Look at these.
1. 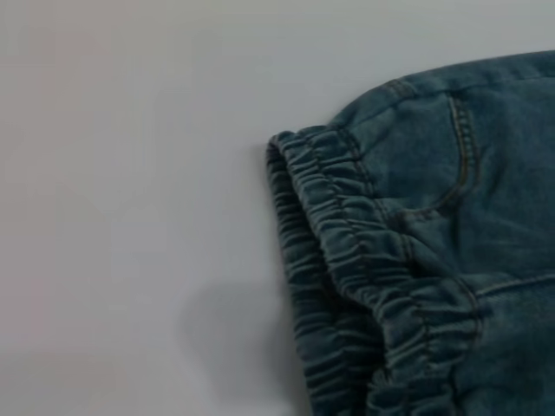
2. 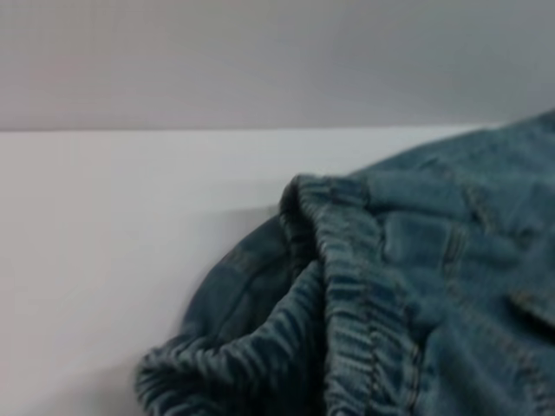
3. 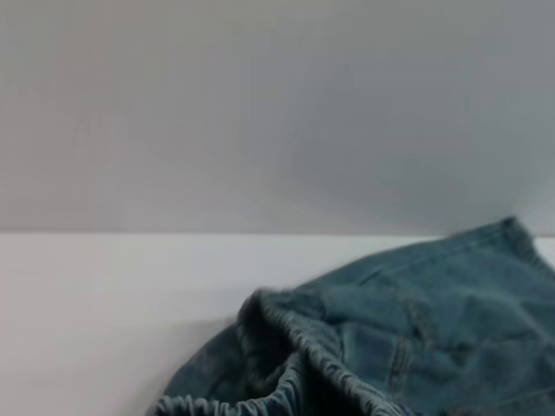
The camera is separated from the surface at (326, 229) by 451 mm.
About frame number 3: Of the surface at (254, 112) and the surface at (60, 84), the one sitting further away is the surface at (254, 112).
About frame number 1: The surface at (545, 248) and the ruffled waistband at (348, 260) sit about 110 mm from each other.
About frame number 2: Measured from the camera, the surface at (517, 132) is 464 mm away.
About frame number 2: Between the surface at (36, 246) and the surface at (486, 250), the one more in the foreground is the surface at (36, 246).
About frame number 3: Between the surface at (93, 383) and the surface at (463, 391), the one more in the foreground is the surface at (93, 383).
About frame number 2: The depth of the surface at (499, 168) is 410 mm.
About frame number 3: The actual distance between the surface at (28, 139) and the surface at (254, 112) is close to 137 mm.
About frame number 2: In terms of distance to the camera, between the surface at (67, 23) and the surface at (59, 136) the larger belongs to the surface at (59, 136).
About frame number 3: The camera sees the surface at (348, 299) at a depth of 373 mm.
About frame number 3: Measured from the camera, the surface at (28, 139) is 307 mm away.
